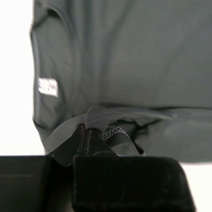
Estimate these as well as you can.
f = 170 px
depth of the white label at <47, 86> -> Depth: 10.0 in.
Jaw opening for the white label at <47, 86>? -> Just about 1.2 in.
